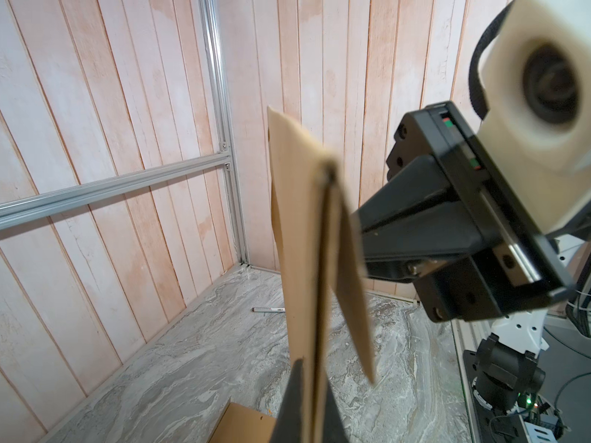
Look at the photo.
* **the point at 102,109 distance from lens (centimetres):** 54.0
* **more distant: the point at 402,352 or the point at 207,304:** point at 207,304
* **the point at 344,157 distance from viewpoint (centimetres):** 73.0
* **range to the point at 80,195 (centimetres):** 49.9
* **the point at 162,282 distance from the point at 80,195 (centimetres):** 28.5
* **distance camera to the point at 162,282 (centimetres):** 69.2
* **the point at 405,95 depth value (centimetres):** 62.2
